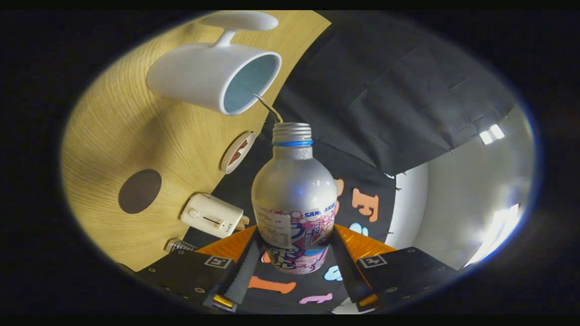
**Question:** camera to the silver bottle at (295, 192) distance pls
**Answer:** 9.8 centimetres

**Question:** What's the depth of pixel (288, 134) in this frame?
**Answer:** 10.4 centimetres

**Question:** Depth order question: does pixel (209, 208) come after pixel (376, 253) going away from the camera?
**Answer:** yep

